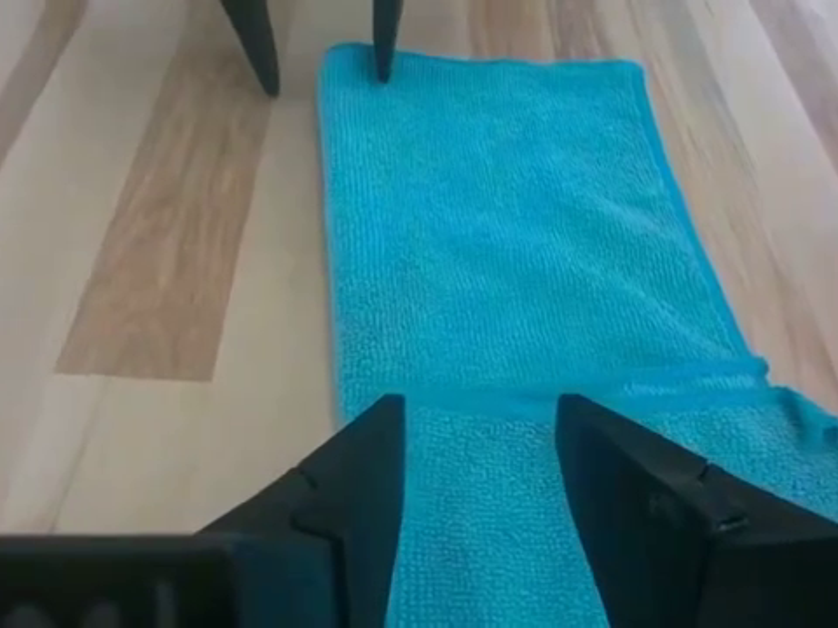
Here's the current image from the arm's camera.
Question: Sideways distance, fingertips to the light blue towel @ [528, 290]? Report lengths in inches. Roughly is fine.
Answer: right: 1

Question: Is the gripper going to be short of the light blue towel even after moving 9 inches in the direction it points?
Answer: no

